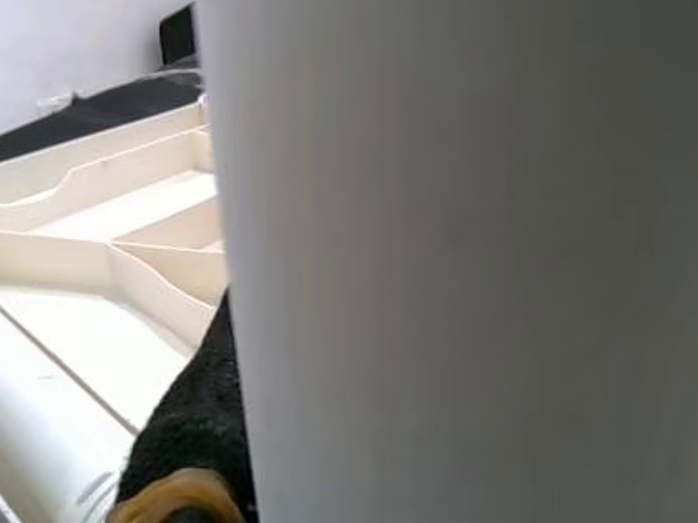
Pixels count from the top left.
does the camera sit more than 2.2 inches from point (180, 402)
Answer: yes
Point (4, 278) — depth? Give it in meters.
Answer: 0.311
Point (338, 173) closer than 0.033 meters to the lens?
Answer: no
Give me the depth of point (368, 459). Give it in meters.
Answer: 0.056
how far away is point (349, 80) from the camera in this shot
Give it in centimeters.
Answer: 4.3
